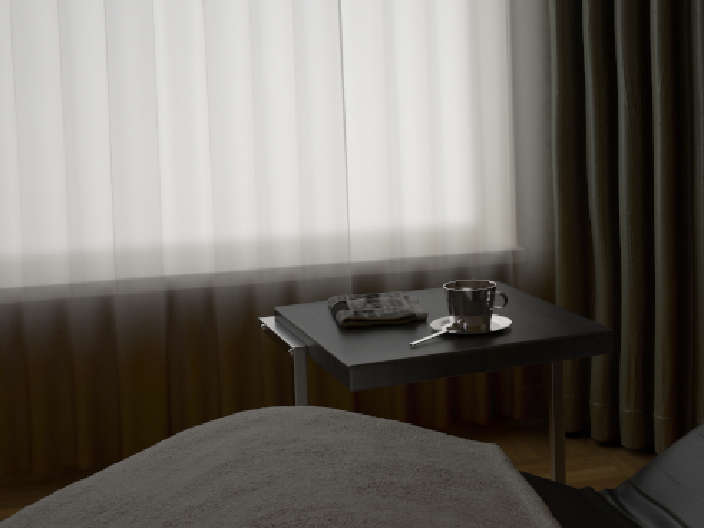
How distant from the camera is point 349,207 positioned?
323cm

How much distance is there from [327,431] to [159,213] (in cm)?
142

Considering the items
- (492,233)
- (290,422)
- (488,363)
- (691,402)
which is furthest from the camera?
(492,233)

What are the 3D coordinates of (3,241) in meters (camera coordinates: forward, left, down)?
(3.11, 0.82, -0.06)

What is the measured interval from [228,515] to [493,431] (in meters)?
1.93

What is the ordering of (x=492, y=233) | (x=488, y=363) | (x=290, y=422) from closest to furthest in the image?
(x=290, y=422)
(x=488, y=363)
(x=492, y=233)

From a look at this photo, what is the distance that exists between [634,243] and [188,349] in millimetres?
1127

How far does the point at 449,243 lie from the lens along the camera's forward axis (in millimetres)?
3275

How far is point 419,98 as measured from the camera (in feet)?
10.5

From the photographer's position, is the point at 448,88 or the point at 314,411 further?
the point at 448,88

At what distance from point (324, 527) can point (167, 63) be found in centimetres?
186

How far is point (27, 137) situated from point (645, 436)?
1655 millimetres

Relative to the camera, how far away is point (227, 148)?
3.14 m

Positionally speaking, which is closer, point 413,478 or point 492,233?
point 413,478

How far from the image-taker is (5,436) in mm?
3182

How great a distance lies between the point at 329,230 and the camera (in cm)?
321

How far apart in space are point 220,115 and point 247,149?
4.5 inches

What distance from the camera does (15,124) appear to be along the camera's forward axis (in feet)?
10.1

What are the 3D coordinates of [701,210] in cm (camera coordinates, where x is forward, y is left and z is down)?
(293, -82, -12)

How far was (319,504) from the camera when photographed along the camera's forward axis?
1.55 m

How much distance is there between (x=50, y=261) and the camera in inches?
124

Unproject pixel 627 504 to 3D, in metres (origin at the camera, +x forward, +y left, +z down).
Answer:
(1.99, -0.43, 0.37)

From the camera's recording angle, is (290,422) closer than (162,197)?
Yes
